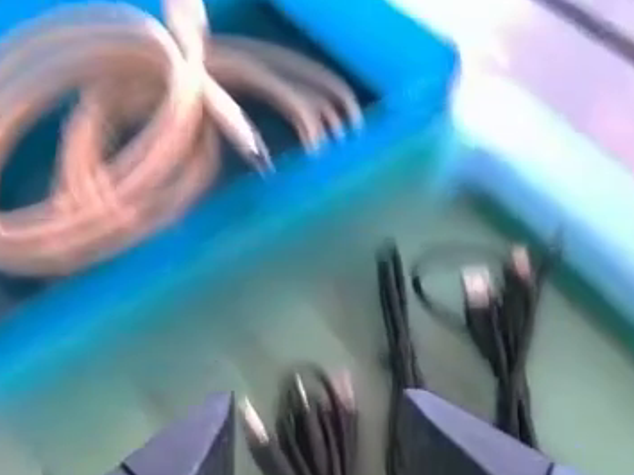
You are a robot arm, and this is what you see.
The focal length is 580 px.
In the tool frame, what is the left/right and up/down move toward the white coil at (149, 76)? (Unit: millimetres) Move the gripper 76 millimetres to the left and 65 millimetres up.
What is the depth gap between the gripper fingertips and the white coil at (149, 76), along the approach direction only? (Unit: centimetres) 23.9 centimetres along the approach axis.
